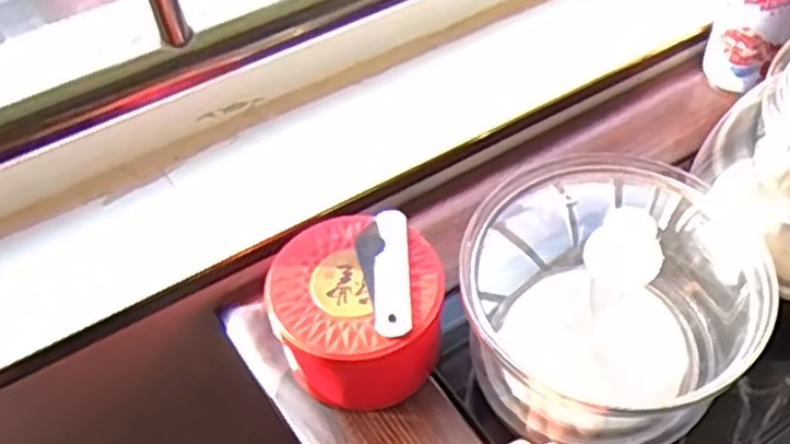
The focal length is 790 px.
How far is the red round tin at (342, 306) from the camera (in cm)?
47.7
